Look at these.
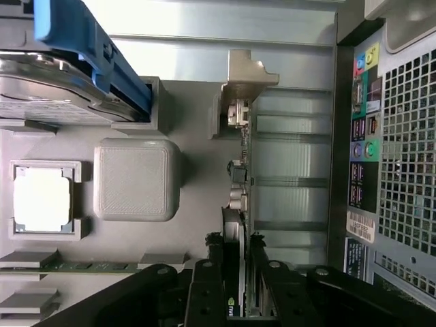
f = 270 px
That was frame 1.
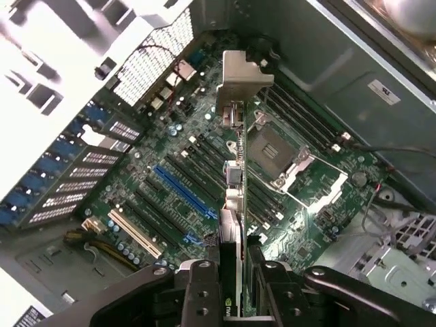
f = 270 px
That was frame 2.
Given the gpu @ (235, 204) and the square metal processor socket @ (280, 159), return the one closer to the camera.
The gpu

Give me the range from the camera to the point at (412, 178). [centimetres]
34.3 cm

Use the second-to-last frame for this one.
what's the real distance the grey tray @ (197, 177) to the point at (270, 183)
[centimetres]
6.5 cm

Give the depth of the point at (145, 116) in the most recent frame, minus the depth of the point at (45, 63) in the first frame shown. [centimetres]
26.5 cm

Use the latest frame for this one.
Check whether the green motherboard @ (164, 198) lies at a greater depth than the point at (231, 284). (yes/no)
Yes

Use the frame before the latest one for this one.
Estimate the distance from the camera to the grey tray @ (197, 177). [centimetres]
23.0 cm

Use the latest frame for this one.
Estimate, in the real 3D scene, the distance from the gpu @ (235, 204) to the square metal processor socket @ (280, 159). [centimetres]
21.6 cm

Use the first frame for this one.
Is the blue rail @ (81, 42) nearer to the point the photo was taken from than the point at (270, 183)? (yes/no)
Yes

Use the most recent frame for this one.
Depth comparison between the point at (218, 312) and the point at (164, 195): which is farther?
The point at (164, 195)

